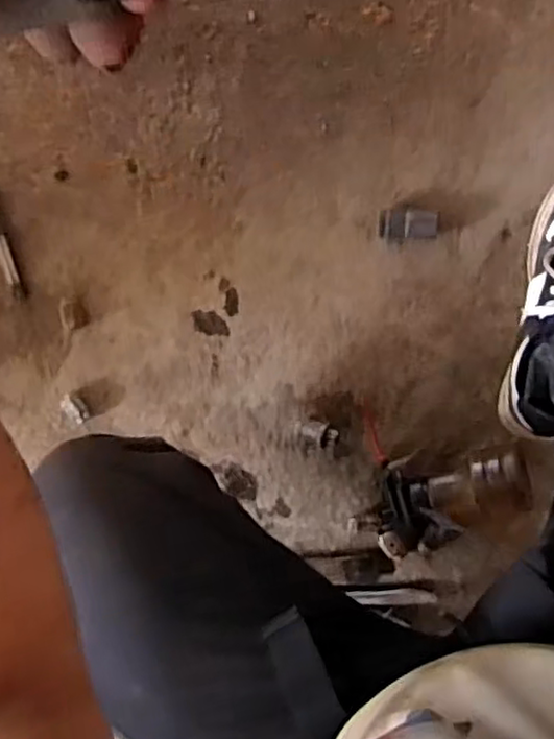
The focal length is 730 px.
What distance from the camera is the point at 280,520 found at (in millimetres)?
834

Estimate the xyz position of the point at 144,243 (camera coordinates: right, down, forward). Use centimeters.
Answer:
(-14.4, -13.6, 80.6)

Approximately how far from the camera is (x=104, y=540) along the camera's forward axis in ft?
1.97

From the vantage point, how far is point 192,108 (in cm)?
79.1

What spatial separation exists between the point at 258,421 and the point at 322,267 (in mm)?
183

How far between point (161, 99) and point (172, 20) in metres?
0.08

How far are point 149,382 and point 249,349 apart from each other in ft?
0.40

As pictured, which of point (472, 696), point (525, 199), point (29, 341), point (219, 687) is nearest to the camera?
point (472, 696)

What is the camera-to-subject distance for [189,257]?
0.80 meters

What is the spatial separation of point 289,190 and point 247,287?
11.2 cm

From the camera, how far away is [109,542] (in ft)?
1.96

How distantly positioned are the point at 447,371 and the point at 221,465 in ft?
0.89

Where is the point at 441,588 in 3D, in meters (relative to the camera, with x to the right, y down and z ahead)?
(0.190, 0.252, 0.828)

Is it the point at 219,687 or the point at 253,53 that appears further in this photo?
the point at 253,53

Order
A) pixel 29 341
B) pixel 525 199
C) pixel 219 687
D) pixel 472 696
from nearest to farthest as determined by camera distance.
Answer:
pixel 472 696 < pixel 219 687 < pixel 525 199 < pixel 29 341

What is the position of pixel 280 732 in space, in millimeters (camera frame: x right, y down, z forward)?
(2, 255, 504)

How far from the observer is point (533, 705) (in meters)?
0.32

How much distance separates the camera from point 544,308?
2.246 feet

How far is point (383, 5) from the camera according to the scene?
0.76 m

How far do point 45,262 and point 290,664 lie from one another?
530 mm

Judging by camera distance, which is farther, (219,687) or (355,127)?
(355,127)

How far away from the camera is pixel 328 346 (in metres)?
0.80

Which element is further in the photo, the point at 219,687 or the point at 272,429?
the point at 272,429
